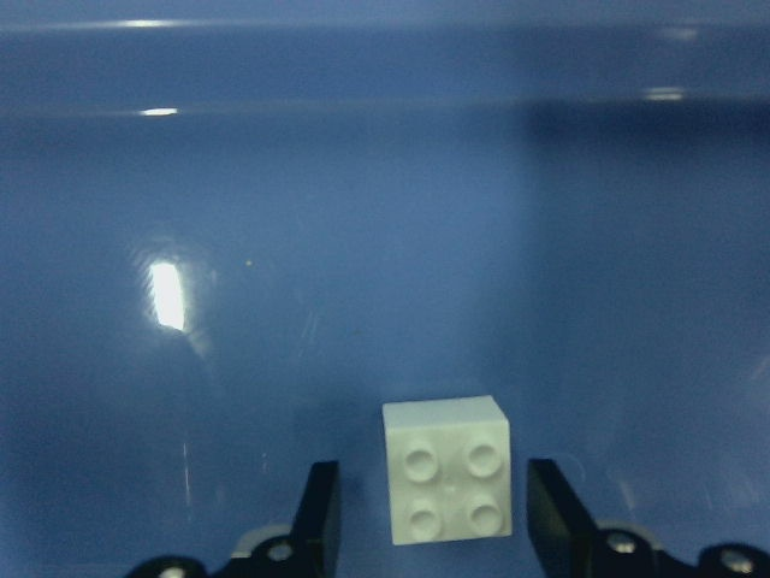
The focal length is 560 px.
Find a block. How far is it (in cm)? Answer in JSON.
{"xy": [448, 446], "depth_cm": 14.2}
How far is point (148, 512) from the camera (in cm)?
16.2
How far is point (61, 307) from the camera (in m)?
0.152
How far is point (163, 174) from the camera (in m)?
0.149
